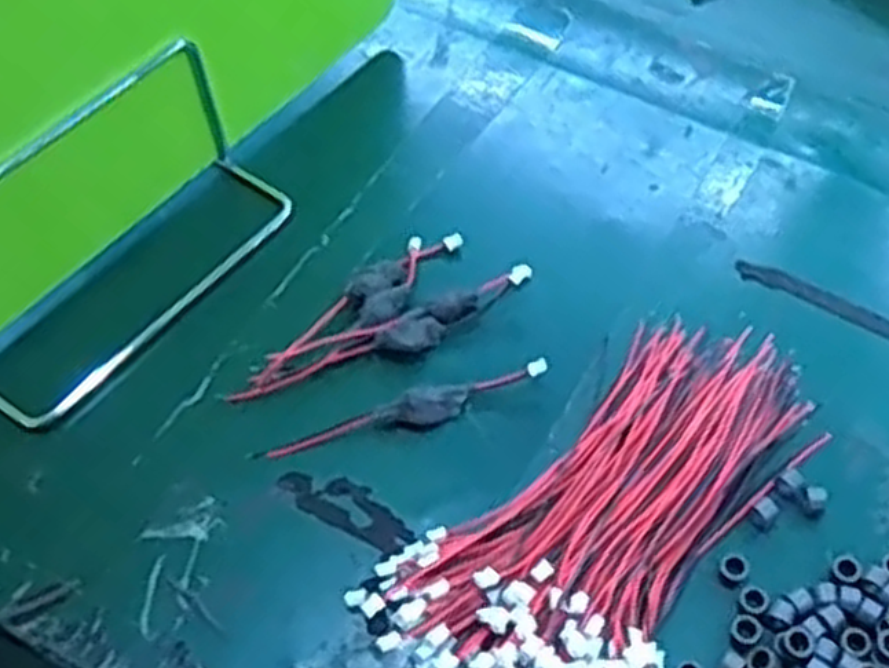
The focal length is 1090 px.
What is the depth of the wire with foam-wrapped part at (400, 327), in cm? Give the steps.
Opposite edges: (230, 401), (529, 270)
Actual span ≈ 13.5 cm
Span in pixels = √((529 − 230)² + (401 − 270)²) = 326 px
Depth = focal length × actual span ÷ span in pixels = 1090 × 13.5 ÷ 326 = 45.1 cm
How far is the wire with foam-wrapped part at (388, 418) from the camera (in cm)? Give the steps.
Opposite edges: (270, 460), (549, 366)
Actual span ≈ 11.6 cm
Span in pixels = √((549 − 270)² + (460 − 366)²) = 294 px
Depth = focal length × actual span ÷ span in pixels = 1090 × 11.6 ÷ 294 = 43.0 cm
